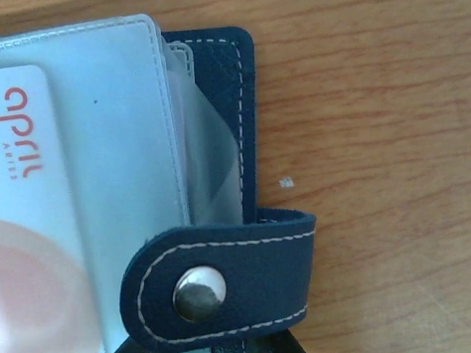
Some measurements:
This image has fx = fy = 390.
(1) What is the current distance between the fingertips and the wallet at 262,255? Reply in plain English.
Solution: The distance separating the wallet at 262,255 from the fingertips is 35 mm.
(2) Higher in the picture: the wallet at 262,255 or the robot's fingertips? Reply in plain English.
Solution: The wallet at 262,255 is higher in the picture.
